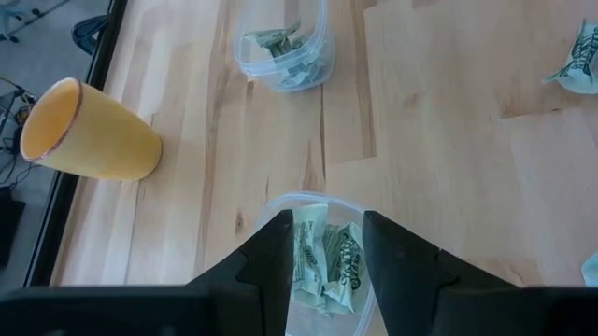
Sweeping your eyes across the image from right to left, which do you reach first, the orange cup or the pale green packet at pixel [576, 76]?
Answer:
the pale green packet
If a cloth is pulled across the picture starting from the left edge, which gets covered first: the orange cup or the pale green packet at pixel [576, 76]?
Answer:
the orange cup
